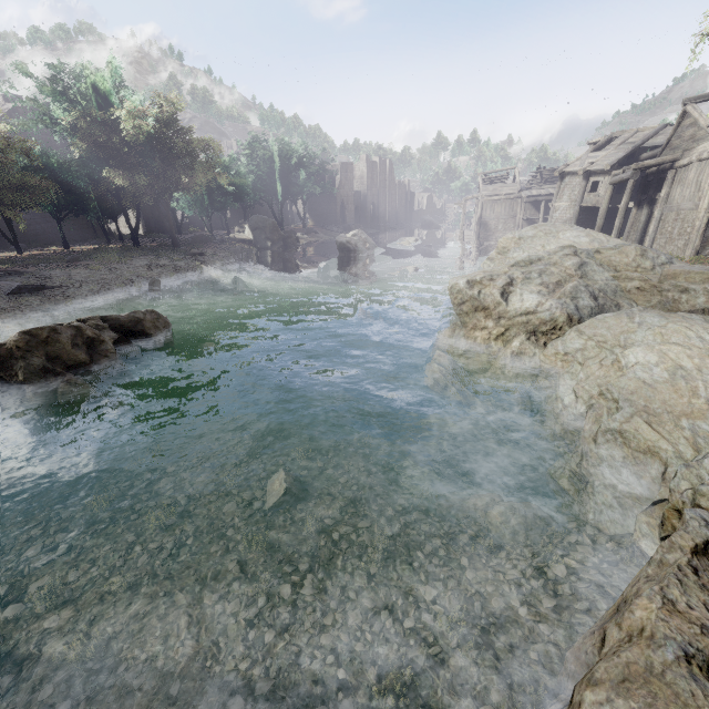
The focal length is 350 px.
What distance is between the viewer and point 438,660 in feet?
13.3

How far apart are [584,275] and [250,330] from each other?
13.4 metres

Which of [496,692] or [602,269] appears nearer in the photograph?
[496,692]

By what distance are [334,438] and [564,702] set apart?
5695 mm

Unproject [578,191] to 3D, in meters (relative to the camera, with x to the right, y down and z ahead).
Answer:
(20.13, -14.66, 31.81)

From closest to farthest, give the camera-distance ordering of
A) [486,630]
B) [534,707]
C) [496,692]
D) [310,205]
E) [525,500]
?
[534,707] → [496,692] → [486,630] → [525,500] → [310,205]

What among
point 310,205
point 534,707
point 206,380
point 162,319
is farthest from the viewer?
point 310,205

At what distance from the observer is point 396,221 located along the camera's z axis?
7856 centimetres

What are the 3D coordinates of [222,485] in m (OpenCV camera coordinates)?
(-2.57, 2.55, 6.89)

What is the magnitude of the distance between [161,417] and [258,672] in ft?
23.4

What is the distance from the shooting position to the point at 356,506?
632 cm

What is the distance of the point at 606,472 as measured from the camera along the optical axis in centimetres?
610

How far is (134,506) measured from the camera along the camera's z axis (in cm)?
653

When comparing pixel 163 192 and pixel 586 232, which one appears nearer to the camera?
pixel 586 232

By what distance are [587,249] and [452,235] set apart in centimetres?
6152

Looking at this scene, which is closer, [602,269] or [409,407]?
[409,407]

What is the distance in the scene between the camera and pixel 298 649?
422 cm

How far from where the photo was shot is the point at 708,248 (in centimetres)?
1853

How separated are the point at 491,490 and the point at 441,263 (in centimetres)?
3306

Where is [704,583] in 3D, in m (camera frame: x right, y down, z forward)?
(3.06, 2.00, 3.10)

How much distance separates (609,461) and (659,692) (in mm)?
4295

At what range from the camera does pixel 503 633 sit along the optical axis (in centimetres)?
427

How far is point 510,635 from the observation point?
4.24 metres
